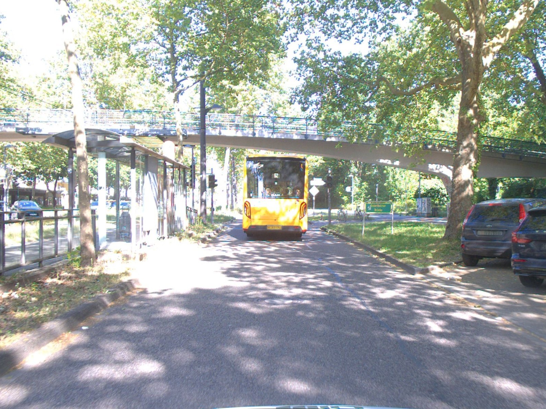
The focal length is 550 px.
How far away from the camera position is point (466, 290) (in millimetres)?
9266

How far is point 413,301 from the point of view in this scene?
28.0ft

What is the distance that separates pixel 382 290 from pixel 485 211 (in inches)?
165

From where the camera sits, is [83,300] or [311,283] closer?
[83,300]

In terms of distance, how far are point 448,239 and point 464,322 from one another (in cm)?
878

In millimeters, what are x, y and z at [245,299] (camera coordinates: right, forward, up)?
(-420, 8559, -1408)

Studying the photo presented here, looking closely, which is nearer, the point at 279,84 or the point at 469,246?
the point at 469,246

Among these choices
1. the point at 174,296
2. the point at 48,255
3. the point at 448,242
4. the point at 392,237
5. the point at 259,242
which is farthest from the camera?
the point at 259,242

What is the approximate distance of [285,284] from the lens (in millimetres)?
10080

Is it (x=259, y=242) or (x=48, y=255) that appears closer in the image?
(x=48, y=255)

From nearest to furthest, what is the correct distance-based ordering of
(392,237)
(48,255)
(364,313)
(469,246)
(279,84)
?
(364,313) → (48,255) → (469,246) → (392,237) → (279,84)

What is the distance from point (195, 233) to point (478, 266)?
12.0 m

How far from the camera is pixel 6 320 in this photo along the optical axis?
607 centimetres

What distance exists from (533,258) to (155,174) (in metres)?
9.94

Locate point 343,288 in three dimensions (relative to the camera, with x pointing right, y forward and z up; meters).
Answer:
(1.25, 9.74, -1.42)

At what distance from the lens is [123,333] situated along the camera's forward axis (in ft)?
21.1

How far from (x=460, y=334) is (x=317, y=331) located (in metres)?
1.66

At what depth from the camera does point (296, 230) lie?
20965mm

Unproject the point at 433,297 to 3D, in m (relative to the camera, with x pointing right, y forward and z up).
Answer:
(2.59, 8.84, -1.44)

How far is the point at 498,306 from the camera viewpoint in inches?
310

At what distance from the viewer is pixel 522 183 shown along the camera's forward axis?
41580 mm

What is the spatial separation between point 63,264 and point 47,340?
181 inches

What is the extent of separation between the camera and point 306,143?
119 feet
